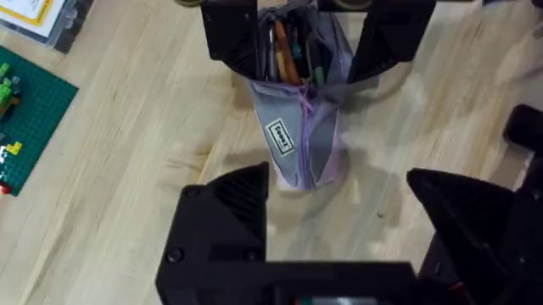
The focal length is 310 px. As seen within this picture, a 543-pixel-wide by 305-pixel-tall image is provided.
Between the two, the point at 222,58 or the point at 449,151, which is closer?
the point at 222,58

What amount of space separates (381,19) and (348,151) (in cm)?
16.9

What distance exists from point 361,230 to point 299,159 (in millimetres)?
129

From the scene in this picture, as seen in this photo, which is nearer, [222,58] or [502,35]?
[222,58]

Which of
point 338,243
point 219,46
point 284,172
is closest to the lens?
point 219,46

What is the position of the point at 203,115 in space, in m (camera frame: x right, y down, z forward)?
(-0.084, -0.051, 0.395)

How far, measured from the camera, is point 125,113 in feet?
1.31

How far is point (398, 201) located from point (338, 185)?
0.07 meters

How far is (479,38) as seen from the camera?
0.38 meters

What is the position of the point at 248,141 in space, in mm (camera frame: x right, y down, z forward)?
(-27, -18, 389)

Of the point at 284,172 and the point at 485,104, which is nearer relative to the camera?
the point at 284,172

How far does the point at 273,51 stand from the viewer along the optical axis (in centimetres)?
36.0

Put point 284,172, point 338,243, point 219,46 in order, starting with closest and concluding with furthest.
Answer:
point 219,46 → point 284,172 → point 338,243

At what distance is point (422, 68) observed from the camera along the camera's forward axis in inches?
15.15

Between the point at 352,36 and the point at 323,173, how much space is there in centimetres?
18.2

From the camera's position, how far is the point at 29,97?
0.41 m

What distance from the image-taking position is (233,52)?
27.5cm

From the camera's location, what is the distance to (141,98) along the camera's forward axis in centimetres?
40.1

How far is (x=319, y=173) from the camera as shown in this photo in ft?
1.11

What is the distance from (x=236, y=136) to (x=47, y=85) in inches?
10.26

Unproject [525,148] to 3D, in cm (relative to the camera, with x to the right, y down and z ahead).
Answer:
(30.7, -0.8, 37.1)

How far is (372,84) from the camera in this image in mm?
386

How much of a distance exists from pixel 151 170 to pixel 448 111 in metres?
0.38
